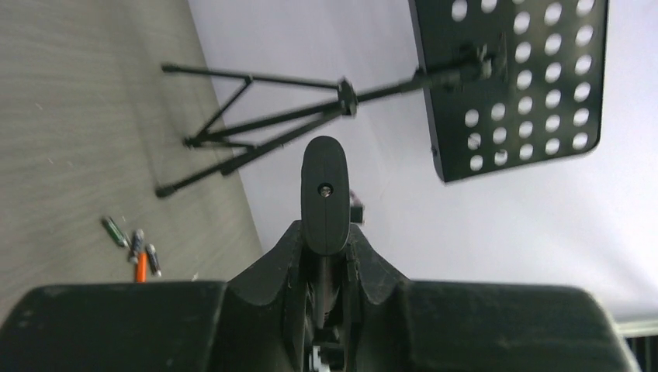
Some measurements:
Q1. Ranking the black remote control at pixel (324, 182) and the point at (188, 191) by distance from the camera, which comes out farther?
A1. point at (188, 191)

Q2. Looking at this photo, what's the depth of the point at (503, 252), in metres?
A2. 0.807

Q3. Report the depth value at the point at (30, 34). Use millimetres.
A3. 352

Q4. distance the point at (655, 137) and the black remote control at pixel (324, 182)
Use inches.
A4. 37.0

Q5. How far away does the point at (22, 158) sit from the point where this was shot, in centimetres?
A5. 31.9

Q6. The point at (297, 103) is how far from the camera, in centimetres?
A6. 76.1

